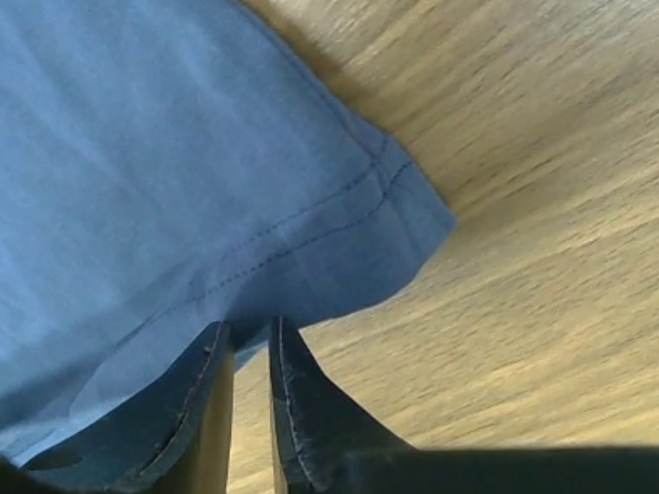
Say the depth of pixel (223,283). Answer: Approximately 16.8 cm
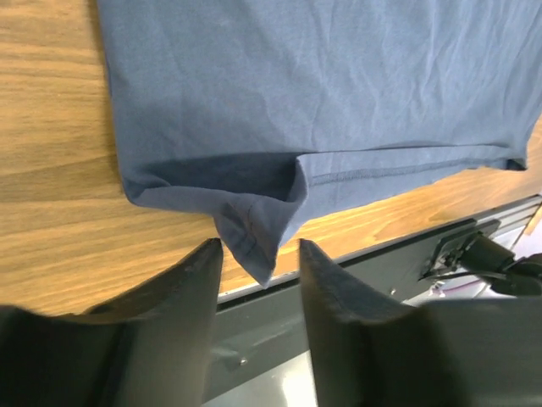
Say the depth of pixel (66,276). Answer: Approximately 17.6 cm
